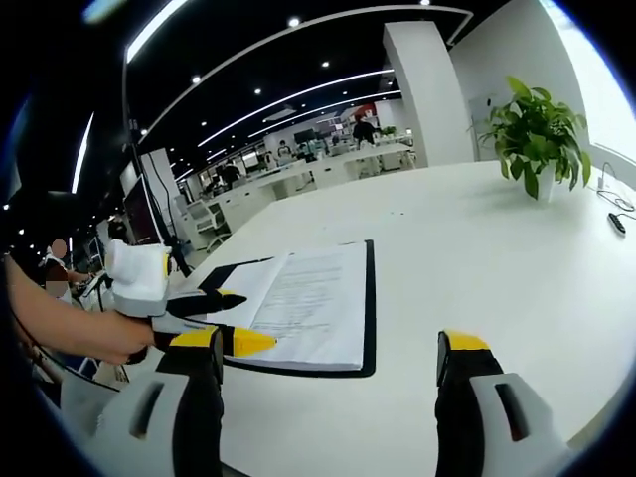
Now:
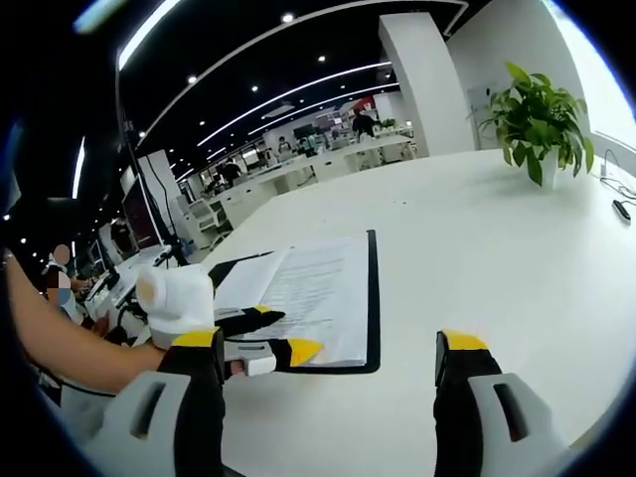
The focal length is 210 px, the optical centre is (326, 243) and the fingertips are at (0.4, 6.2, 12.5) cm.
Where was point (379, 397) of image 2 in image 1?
[376, 401]
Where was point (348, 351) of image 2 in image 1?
[344, 356]
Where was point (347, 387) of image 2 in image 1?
[344, 390]
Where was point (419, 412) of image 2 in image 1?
[415, 416]
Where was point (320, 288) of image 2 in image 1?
[318, 294]
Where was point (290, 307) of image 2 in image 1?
[288, 311]
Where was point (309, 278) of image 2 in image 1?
[308, 284]
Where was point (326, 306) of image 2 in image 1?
[323, 312]
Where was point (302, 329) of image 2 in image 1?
[300, 332]
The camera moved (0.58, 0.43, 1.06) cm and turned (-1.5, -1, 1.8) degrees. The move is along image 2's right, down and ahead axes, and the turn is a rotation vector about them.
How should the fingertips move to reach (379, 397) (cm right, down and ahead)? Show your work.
Match in image 1: (376, 401)
Lens distortion: too large to triangulate
Depth by eye: about 16.1 cm
Right of the camera: about 5.2 cm
Down from the camera: about 15.2 cm
From the fingertips = (right, down, depth) - fingertips = (5.2, 15.2, 16.1) - (0.4, 6.2, 12.5) = (4.8, 9.0, 3.6) cm
Would closing now pinch that exact spot? no
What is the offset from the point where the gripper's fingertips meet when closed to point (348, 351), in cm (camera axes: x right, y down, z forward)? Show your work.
Match in image 1: (344, 356)
Lens distortion: too large to triangulate
Depth by eye: about 21.1 cm
Right of the camera: about 2.4 cm
Down from the camera: about 12.1 cm
From the fingertips = (right, down, depth) - fingertips = (2.4, 12.1, 21.1) - (0.4, 6.2, 12.5) = (2.0, 5.9, 8.6) cm
Would closing now pinch that exact spot? no
